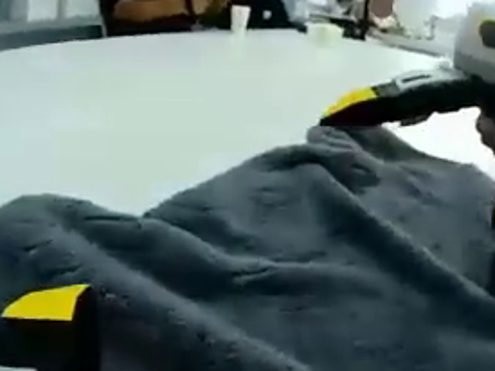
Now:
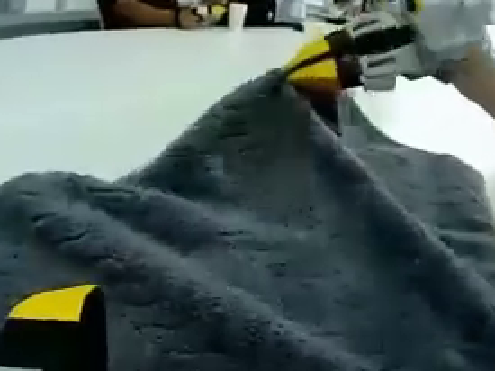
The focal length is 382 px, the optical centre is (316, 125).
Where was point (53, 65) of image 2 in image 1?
[52, 76]
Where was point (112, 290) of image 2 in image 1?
[113, 326]
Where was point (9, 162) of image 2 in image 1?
[7, 185]
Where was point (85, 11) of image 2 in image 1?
[87, 17]
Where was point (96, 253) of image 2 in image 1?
[96, 285]
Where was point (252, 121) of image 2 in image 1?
moved
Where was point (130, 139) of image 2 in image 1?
[131, 155]
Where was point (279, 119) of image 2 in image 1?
moved
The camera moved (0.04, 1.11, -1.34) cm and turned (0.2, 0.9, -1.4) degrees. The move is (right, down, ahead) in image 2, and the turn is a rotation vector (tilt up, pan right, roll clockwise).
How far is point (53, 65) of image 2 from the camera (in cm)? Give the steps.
In image 1: (52, 76)
Lens distortion: too large to triangulate
Depth by eye ~ 54.9 cm
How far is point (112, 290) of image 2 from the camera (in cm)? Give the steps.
In image 1: (113, 326)
Lens distortion: too large to triangulate
Depth by eye ~ 15.3 cm
